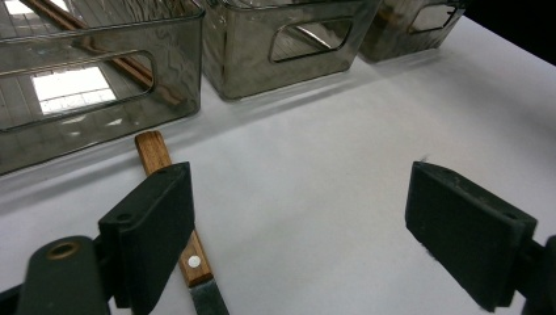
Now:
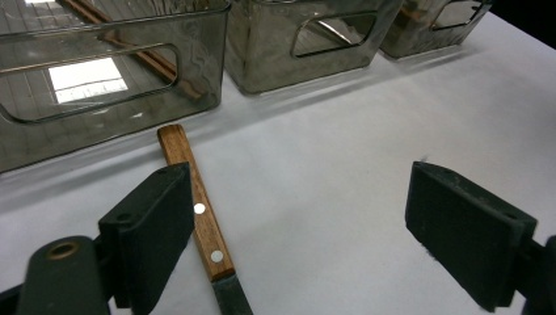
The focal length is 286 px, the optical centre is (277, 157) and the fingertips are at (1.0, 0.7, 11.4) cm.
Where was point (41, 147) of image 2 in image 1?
[13, 157]
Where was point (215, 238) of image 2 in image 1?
[193, 243]
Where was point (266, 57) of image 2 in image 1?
[245, 62]
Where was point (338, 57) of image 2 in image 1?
[318, 61]
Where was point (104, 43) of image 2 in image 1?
[78, 50]
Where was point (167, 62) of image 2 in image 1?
[145, 69]
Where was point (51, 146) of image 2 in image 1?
[25, 155]
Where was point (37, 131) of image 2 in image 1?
[9, 141]
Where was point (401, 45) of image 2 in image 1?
[380, 48]
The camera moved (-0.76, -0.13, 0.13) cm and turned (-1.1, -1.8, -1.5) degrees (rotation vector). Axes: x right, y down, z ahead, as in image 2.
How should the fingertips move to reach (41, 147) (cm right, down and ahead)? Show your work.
In image 1: (13, 157)
Lens distortion: small
With the camera's turn undone = (13, 157) rotated by (1.1, 1.8, 1.5) degrees = (29, 145)
Shift in x = 29 - 41 = -12 px
Pixels from centre = 29 - 277 = -248 px
Depth = (focal length * move right - pixels from centre * move ahead) / shift = (286 * (-0.76) - (-248) * 0.13) / (-12) = (-217.36 - (-32.24)) / (-12) = -185.12 / (-12) = 15.4 cm
Right of the camera: about -12.9 cm
Down from the camera: about -0.6 cm
Offset = (right, down, depth) - fingertips = (-12.9, -0.6, 15.4) - (1.0, 0.7, 11.4) = (-13.9, -1.3, 4.0) cm
Between the fingers? no
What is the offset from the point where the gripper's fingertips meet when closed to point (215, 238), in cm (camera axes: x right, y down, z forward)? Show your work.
In image 1: (193, 243)
Lens distortion: small
With the camera's turn undone = (193, 243) rotated by (1.1, 1.8, 1.5) degrees = (201, 234)
Shift in x = 201 - 215 = -14 px
Pixels from centre = 201 - 277 = -76 px
Depth = (focal length * move right - pixels from centre * move ahead) / shift = (286 * (-0.76) - (-76) * 0.13) / (-14) = (-217.36 - (-9.88)) / (-14) = -207.48 / (-14) = 14.8 cm
Right of the camera = (x - centre x) * depth / focal length = (215 - 277) * 14.8 / 286 = -3.2 cm
Down from the camera = (y - centre y) * depth / focal length = (238 - 157) * 14.8 / 286 = 4.2 cm
Offset = (right, down, depth) - fingertips = (-3.2, 4.2, 14.8) - (1.0, 0.7, 11.4) = (-4.2, 3.5, 3.4) cm
Between the fingers? no
